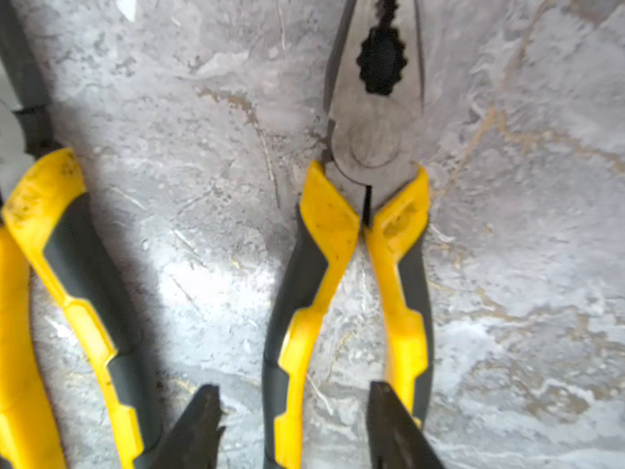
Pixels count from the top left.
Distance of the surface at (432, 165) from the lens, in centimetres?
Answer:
The depth is 11.9 centimetres.
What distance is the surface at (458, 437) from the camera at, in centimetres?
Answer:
Depth: 16.1 centimetres.
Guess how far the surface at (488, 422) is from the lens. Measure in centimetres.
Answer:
I'd estimate 15.9 centimetres.
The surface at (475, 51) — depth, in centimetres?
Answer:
Around 10.7 centimetres.
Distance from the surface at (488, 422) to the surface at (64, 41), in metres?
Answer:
That's roughly 0.188 metres.
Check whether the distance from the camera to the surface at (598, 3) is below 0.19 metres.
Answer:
yes
